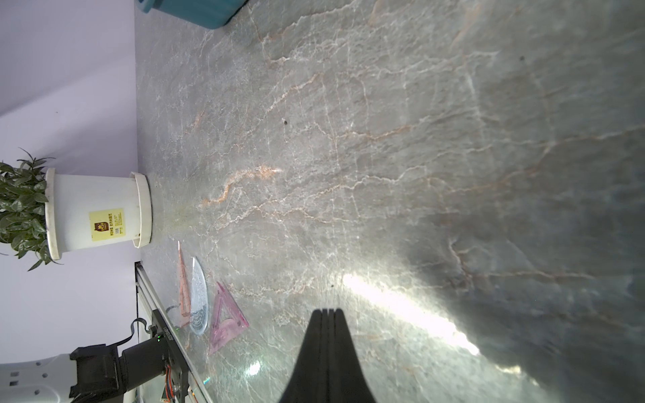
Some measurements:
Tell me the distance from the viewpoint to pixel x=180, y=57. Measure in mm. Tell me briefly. Close to 328 mm.
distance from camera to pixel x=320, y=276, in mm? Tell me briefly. It's roughly 159 mm from the lens.
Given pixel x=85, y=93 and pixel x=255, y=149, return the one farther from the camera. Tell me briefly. Pixel x=85, y=93 is deeper.
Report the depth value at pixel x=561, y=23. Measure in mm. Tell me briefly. 80 mm, roughly.
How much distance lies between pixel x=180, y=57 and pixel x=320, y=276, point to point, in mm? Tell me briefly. Looks like 358 mm.
